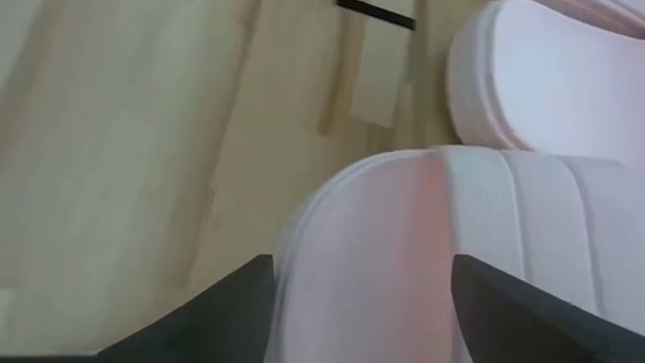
From the lens, the point at (147,140) is about 11 inches away.
The camera sees the point at (153,294) at a depth of 10 inches.
Seen from the camera, of the point at (180,167) and the point at (306,89) the further one is the point at (306,89).
The vector from the point at (306,89) to the point at (147,140) has a length of 5 inches.
Measured in 3D, the distance from the point at (228,348) to the point at (207,87) is 11 inches.
Comparing how far the point at (228,348) and the point at (75,57) are from the camera, the nearer is the point at (228,348).
In this image, the depth of the point at (207,87) is roughly 12 inches.
